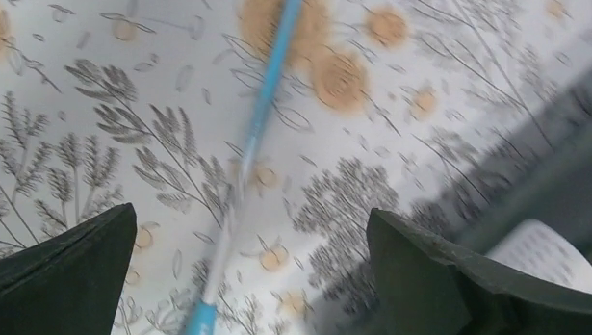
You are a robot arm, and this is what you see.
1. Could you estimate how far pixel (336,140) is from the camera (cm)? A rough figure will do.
About 22 cm.
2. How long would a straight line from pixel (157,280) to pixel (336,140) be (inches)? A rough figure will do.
Best guess: 5 in.
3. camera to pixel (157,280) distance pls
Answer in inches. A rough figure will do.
That's 8 in.
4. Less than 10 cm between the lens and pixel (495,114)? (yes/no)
no
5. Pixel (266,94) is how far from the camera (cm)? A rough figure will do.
Its depth is about 21 cm.
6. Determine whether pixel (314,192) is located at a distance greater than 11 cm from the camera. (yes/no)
yes
